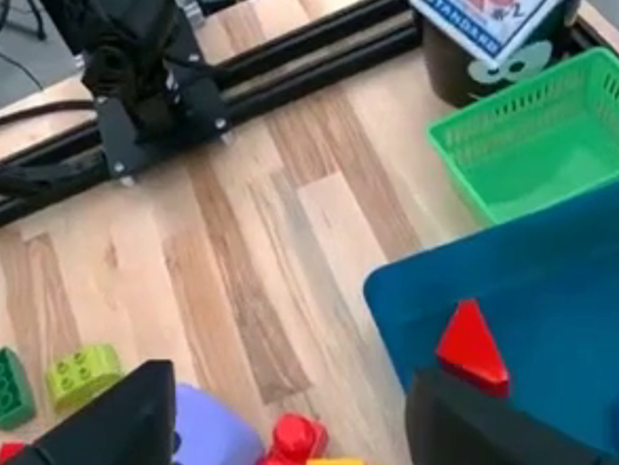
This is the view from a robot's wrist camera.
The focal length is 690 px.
From the viewpoint of this photo, point column 533, row 309 is 51 cm away.
Relative to the camera, point column 615, row 402 sits at a depth of 47 cm.
The z-distance from the camera to point column 489, row 62 is 54 cm.
The distance from the camera to point column 284, row 406 comes out to 51 cm.
Between point column 358, row 56 and point column 613, row 140, the more distant from the lens is point column 358, row 56.
The distance separating point column 334, row 373 and point column 284, row 406 is roughly 5 cm.
Going straight from point column 358, row 56 to point column 533, row 309 covers 30 cm.
